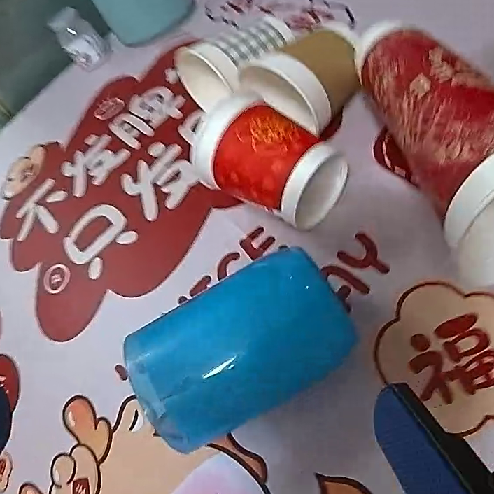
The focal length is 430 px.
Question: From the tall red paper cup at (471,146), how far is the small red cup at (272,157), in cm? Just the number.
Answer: 11.3

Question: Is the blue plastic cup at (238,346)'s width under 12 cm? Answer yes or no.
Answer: yes

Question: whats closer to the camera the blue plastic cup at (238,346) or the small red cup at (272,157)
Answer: blue plastic cup

